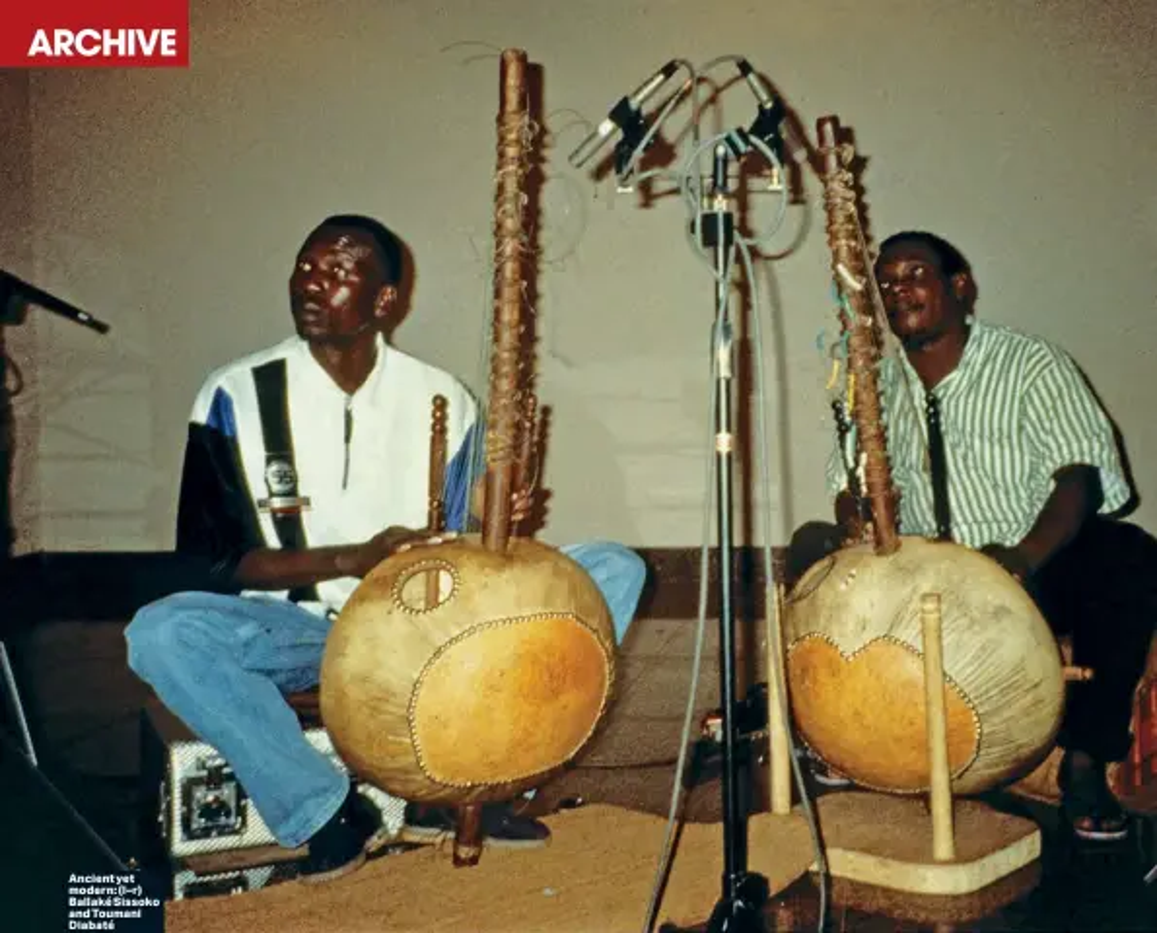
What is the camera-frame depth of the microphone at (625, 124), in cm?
208.2
